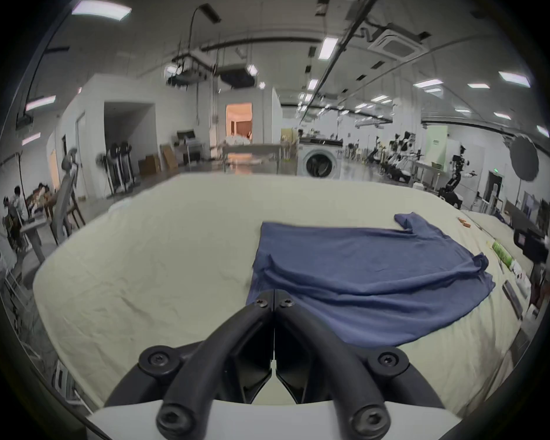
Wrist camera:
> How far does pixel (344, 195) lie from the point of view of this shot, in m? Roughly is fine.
About 0.72 m
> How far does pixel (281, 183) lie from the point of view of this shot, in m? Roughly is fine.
About 0.86 m
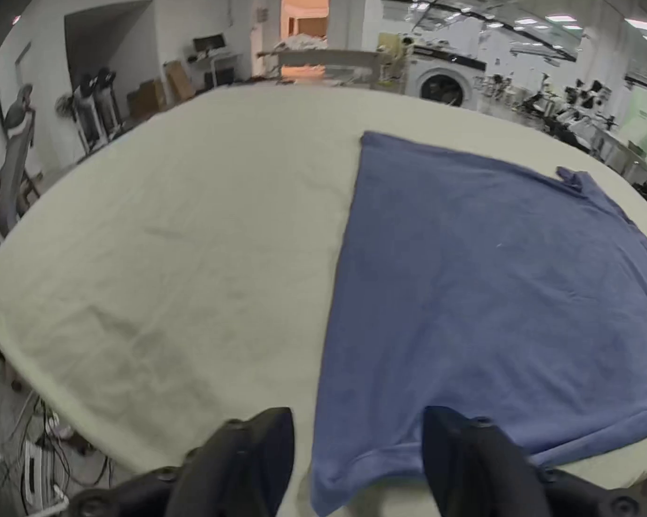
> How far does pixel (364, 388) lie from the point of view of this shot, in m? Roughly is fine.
About 0.15 m
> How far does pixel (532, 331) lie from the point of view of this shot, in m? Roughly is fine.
About 0.17 m
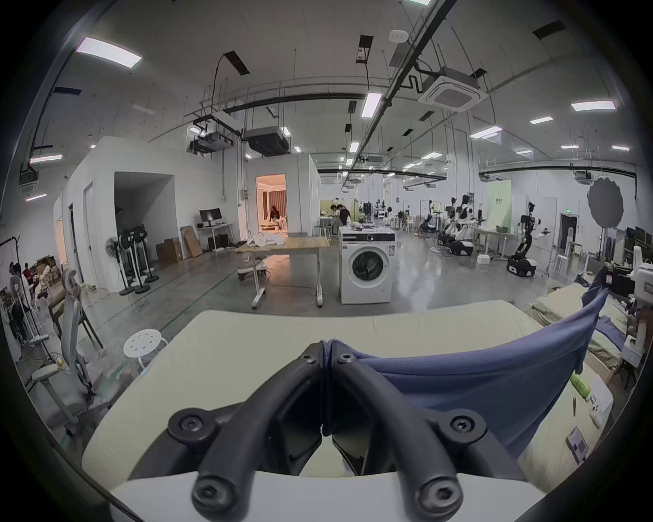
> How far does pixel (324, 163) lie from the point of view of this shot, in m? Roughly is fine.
About 7.73 m
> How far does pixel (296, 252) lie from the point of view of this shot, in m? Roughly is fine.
About 2.04 m
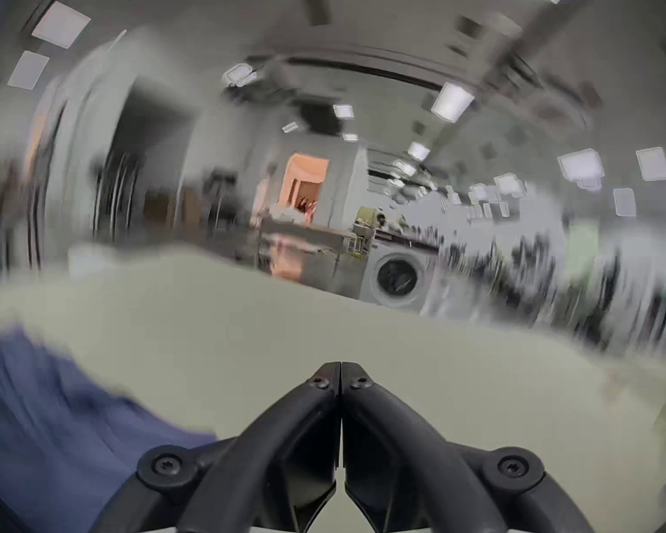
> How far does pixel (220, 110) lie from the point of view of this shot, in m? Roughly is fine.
About 4.96 m
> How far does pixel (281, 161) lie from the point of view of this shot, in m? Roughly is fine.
About 6.99 m
